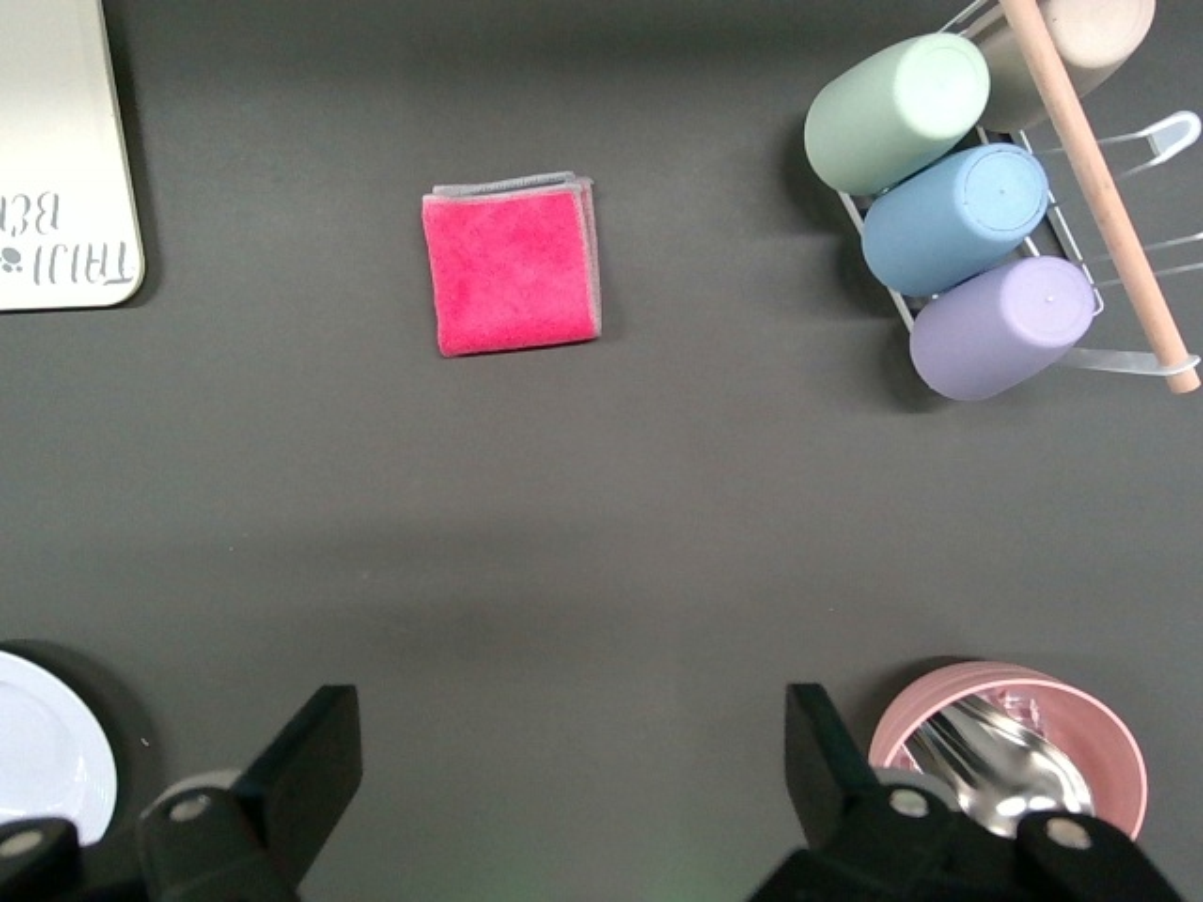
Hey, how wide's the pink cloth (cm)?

About 11.9 centimeters.

